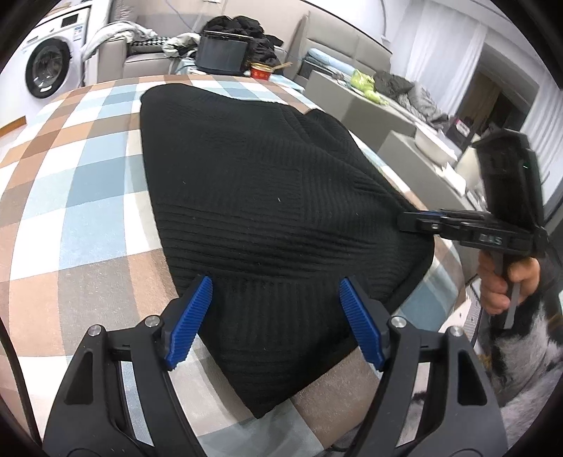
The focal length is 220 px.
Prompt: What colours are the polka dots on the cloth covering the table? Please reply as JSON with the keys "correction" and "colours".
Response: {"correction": "The table covering has no polka dots; it has a checked pattern.", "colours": ["blue", "brown", "white"]}

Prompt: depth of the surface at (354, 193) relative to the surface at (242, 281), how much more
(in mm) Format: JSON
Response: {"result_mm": 78}

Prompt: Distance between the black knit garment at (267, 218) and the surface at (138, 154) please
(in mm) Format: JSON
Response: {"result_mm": 155}

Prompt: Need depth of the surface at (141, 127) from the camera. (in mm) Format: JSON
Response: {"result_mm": 199}

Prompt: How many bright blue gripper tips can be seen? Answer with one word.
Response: Two

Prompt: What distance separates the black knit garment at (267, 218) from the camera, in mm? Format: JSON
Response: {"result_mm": 151}

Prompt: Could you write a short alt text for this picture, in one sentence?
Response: A piece of black fabric is spread on a table while a gripper held by a person pinches its right side.

